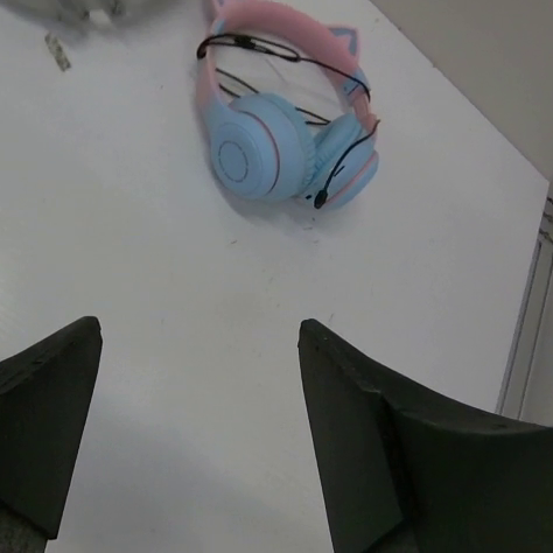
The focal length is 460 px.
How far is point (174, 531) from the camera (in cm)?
33.0
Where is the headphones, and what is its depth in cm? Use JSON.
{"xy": [268, 156], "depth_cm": 33.6}
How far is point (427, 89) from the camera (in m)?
0.539
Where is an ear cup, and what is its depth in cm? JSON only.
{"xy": [292, 147], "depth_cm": 34.0}
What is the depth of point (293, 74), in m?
0.452
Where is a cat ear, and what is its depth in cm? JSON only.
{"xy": [347, 34], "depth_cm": 45.9}
